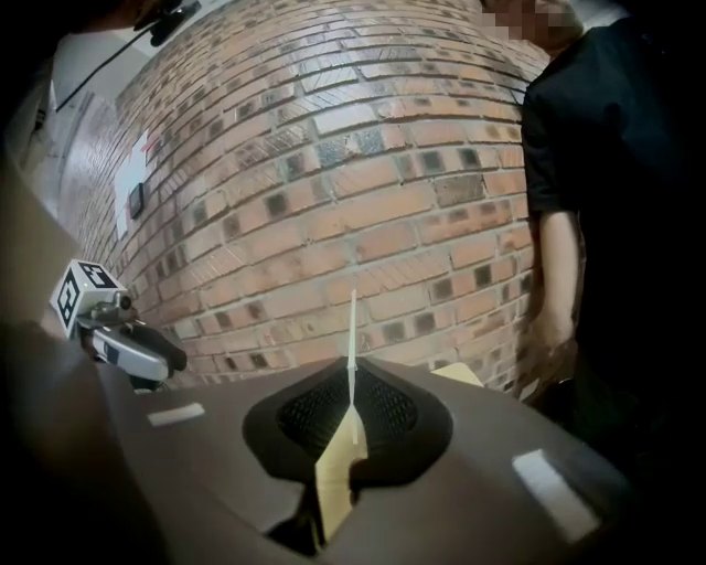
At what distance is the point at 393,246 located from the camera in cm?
28.8

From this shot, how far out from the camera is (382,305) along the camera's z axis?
31.1 centimetres

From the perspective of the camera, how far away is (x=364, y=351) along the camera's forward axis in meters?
0.332

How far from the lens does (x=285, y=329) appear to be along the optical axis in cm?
32.6

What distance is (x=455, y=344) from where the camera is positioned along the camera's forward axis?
0.329m

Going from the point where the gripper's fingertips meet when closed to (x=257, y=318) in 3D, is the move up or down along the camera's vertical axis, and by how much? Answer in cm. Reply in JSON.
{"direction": "down", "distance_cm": 3.6}

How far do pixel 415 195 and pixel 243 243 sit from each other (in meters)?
0.334

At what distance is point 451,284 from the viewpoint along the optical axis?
0.300 meters

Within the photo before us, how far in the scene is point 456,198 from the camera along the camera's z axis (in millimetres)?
266

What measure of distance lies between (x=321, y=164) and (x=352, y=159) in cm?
5.5

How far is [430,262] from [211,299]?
1.573 feet

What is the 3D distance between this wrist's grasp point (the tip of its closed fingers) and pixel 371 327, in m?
0.224

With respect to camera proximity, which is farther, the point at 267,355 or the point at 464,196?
the point at 267,355

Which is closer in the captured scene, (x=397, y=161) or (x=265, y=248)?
(x=397, y=161)

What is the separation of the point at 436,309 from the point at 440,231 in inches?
6.01

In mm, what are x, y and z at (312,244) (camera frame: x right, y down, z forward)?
(-72, -57, 289)

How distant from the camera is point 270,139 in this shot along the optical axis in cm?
24.6

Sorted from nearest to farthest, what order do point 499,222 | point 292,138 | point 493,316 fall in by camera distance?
point 292,138 → point 499,222 → point 493,316

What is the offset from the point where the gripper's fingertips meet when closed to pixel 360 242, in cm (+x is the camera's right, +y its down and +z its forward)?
(1.9, -11.3, 18.1)

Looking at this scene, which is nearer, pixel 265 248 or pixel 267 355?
pixel 265 248

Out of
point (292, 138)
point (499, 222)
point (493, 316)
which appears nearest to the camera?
point (292, 138)

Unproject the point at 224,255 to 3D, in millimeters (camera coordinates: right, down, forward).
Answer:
(-266, -44, 295)

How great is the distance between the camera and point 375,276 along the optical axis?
0.980 ft

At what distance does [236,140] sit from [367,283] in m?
0.399

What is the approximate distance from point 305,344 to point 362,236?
250mm

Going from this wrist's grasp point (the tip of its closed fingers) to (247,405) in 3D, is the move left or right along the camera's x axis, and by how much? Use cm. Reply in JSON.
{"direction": "left", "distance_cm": 2.7}

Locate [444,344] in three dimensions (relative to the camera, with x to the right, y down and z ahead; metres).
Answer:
(0.202, 0.152, 0.329)
